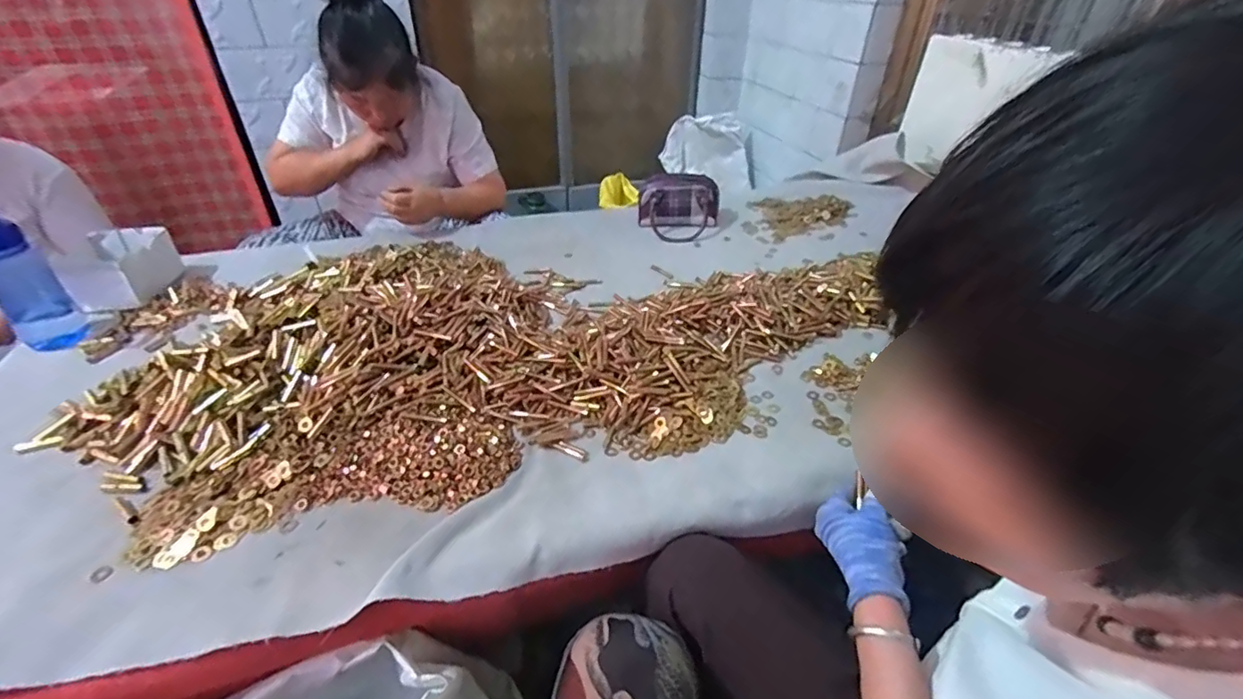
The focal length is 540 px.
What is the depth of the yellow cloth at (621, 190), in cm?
170.5
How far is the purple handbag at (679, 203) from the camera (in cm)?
117.5
